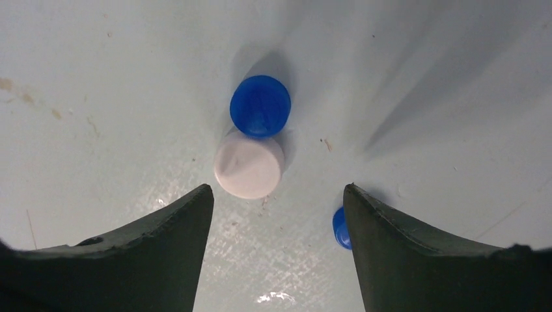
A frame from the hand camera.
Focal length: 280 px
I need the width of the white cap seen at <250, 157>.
My estimate is 4 cm.
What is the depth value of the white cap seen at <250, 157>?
Depth: 15 cm.
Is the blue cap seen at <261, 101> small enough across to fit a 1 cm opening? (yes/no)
No.
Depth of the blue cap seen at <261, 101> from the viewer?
Depth: 14 cm.
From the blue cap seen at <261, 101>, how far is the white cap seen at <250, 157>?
I get 3 cm.
